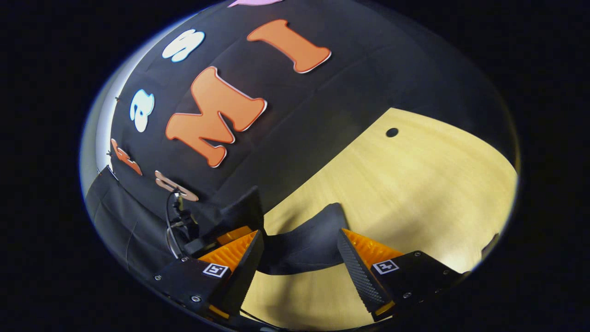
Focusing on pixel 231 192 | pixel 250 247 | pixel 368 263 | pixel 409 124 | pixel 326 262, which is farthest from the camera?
pixel 231 192

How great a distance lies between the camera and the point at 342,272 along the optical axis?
0.274 meters

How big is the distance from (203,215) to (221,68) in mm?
840

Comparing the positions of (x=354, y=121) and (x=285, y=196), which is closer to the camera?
(x=354, y=121)

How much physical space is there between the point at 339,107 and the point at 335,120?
6.2 cm

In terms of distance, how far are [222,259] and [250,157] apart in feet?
1.757

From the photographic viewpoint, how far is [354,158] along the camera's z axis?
54.4 centimetres

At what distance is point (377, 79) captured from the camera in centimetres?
42.2

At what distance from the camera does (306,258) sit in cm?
35.9

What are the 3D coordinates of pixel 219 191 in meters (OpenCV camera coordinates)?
(-0.378, 0.122, 0.652)

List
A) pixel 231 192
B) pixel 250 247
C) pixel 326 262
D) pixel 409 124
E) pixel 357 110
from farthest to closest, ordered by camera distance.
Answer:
1. pixel 231 192
2. pixel 357 110
3. pixel 409 124
4. pixel 326 262
5. pixel 250 247

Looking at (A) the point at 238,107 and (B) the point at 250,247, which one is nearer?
(B) the point at 250,247

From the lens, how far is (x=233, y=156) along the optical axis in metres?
0.565

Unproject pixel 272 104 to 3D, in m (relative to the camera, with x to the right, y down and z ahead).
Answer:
(-0.083, -0.260, 0.468)

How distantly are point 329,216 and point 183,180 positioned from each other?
0.685m

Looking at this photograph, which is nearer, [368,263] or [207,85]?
[368,263]

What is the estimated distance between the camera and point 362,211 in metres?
0.367

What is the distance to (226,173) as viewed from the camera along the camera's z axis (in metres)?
0.604

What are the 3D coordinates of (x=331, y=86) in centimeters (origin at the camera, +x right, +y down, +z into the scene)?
(12.9, -34.4, 44.7)

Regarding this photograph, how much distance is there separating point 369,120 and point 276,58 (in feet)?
1.541

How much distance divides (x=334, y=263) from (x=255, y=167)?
505mm

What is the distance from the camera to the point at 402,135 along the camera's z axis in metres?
0.407

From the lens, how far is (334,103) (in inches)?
19.43
